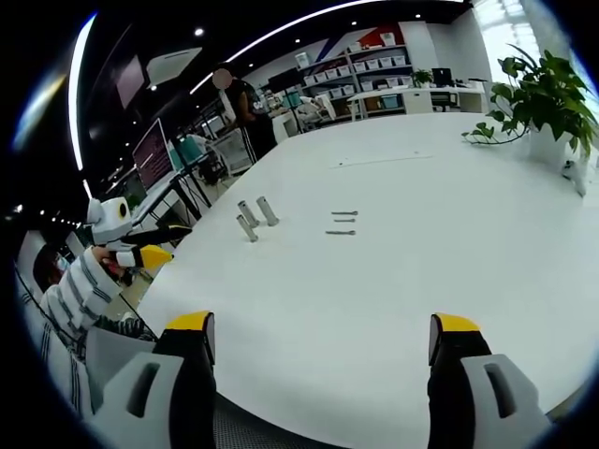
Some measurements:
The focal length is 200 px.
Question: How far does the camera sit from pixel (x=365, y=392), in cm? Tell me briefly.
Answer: Roughly 14 centimetres.

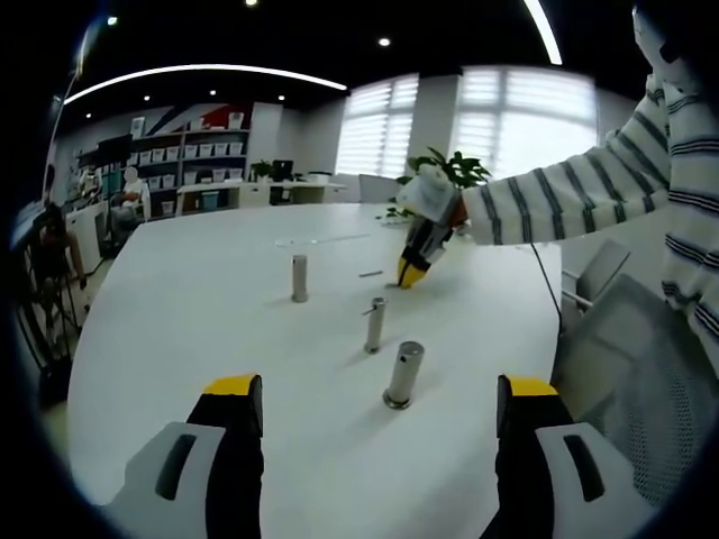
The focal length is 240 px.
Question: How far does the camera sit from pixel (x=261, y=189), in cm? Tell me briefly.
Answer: Roughly 255 centimetres.

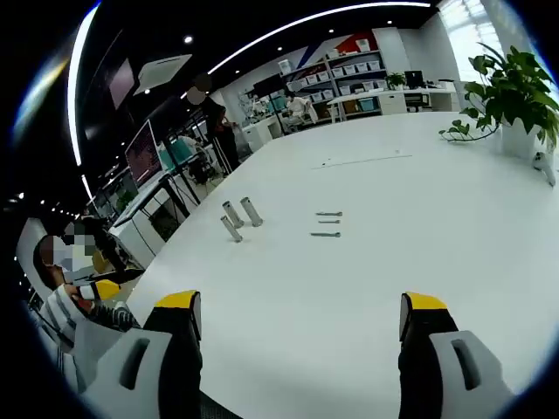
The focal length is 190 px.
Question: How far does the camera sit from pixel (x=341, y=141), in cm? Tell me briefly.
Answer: Roughly 56 centimetres.

